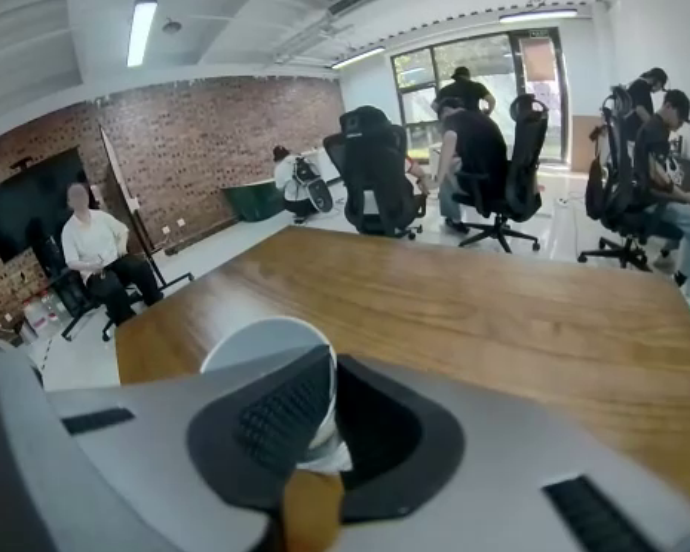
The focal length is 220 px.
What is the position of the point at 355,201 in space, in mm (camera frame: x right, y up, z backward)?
(67, 456, -1312)

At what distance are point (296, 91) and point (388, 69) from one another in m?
2.163

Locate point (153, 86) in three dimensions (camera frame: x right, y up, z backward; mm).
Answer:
(-2734, 2537, -1772)

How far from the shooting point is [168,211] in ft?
8.611

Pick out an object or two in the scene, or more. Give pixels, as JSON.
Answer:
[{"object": "white cup", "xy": [260, 343]}]

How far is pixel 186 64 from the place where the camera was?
1928 mm

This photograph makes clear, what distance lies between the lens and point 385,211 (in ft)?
4.121

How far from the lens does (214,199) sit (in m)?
3.123

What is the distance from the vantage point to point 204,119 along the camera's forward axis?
8.283 ft

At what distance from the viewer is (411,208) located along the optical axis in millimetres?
1318

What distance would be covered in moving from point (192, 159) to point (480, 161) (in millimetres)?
3664

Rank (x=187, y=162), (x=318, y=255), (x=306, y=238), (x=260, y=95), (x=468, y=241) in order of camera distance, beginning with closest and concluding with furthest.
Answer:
1. (x=318, y=255)
2. (x=306, y=238)
3. (x=468, y=241)
4. (x=187, y=162)
5. (x=260, y=95)

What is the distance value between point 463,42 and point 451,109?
3.842 m

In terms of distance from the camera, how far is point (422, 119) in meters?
4.070

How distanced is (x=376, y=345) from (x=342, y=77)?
20.416 ft

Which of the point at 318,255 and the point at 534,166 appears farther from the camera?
the point at 534,166

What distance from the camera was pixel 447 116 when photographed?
124.6cm

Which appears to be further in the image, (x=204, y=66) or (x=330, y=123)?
(x=330, y=123)
